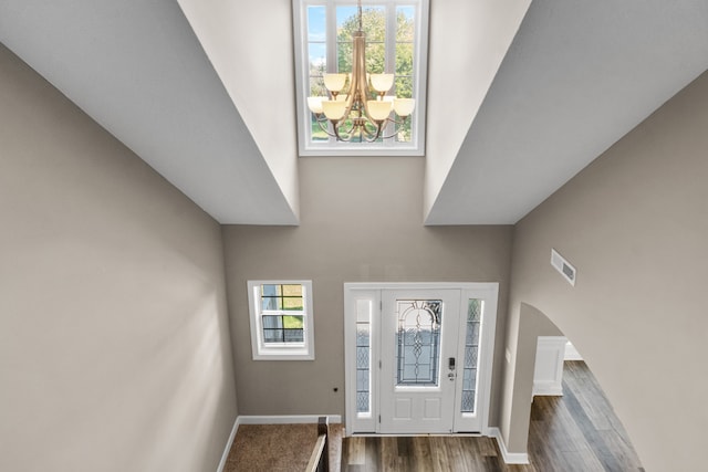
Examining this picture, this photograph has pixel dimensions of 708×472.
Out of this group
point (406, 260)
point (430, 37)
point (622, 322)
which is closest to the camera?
point (622, 322)

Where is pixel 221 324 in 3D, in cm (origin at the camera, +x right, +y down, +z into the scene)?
(-141, 94, 519)

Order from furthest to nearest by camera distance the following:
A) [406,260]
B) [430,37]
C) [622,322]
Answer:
1. [406,260]
2. [430,37]
3. [622,322]

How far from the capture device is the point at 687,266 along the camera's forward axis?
8.41ft

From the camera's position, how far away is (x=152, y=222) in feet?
11.6

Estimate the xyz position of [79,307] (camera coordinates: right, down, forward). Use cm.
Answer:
(-155, 41, 274)

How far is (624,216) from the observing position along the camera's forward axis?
3.09 meters

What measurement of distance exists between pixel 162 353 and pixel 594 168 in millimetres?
3465

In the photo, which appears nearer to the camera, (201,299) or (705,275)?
(705,275)

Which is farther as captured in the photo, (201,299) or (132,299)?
(201,299)

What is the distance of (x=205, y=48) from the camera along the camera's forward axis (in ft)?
6.89

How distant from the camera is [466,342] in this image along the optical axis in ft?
18.5

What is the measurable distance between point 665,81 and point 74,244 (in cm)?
324

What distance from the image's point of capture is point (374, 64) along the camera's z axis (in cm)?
466

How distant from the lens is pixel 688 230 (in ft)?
8.35

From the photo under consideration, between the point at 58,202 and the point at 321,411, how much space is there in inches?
164

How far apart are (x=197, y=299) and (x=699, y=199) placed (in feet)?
12.7

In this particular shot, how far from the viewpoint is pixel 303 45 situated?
4.44m

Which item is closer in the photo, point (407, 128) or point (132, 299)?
point (132, 299)

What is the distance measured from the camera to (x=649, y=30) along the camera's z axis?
2059 mm

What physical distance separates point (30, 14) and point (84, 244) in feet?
4.21

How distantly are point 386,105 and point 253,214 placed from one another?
7.28 ft

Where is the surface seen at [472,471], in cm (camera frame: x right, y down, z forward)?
(130, 258, 534)
